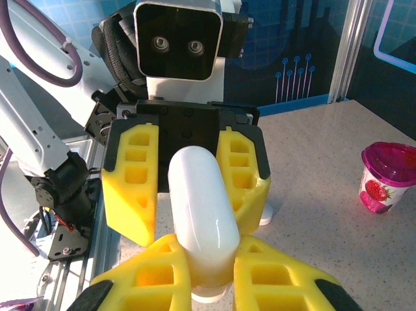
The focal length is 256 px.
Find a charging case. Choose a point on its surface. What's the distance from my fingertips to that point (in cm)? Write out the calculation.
Where the fingertips would meet: pixel (212, 252), depth ≈ 9.3 cm
Charging case: pixel (198, 194), depth ≈ 9.1 cm
Ahead = object depth − fingertip depth = 9.1 − 9.3 = -0.2 cm
Right of the fingertips ≈ -0.5 cm
Down from the fingertips ≈ -2.1 cm
Distance = √(ahead² + right² + down²) = √((-0.2)² + (-0.5)² + (-2.1)²) = 2.2 cm
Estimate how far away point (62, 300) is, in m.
0.394
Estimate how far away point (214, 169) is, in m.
0.101
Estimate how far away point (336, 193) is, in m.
0.507
